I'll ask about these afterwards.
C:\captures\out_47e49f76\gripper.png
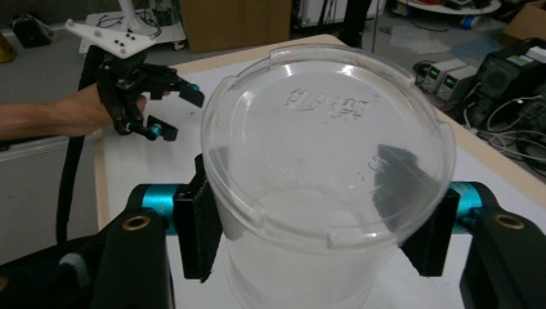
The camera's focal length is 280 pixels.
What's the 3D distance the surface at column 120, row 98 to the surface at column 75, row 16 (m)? 1.94 meters
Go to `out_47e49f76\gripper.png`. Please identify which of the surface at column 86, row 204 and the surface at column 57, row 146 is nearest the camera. The surface at column 86, row 204
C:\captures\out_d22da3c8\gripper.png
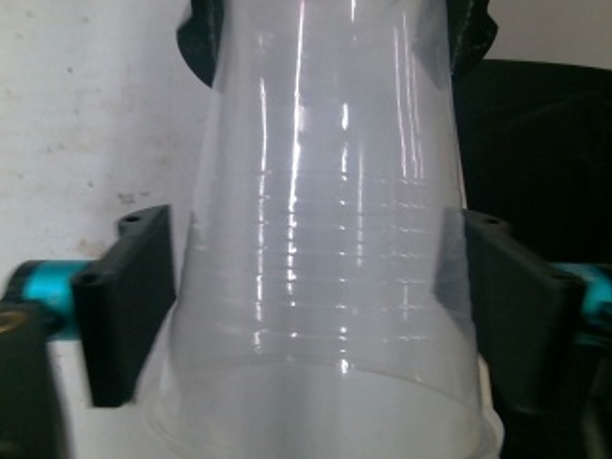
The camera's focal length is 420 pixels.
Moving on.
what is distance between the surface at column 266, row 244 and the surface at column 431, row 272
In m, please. 0.04 meters
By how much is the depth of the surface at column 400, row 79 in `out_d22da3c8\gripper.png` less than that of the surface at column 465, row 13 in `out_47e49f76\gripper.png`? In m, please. 2.14 meters
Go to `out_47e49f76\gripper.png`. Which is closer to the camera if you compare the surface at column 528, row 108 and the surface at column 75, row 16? The surface at column 528, row 108
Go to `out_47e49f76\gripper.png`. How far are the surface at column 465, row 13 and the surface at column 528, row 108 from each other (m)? 1.34 meters
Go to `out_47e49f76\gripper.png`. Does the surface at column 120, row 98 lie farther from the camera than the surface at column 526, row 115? No
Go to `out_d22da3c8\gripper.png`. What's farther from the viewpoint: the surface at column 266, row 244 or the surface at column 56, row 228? The surface at column 56, row 228
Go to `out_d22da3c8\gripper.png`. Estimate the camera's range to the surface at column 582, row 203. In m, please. 0.35 meters
